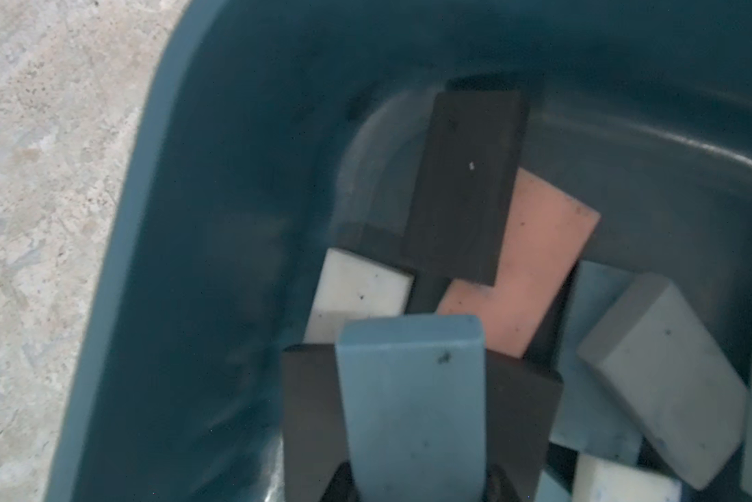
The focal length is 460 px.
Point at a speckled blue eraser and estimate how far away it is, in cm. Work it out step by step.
Location: (410, 362)
Edge pixels: (347, 440), (485, 433)
Apparent span = √((485 - 347)² + (440 - 433)²) = 138 px
Physical span ≈ 2.4 cm
Distance from the camera = focal length × physical span / apparent span = 460 × 2.4 / 138 = 8.0 cm
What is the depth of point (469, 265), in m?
0.116
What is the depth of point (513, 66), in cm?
11.7
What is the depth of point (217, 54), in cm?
8.0
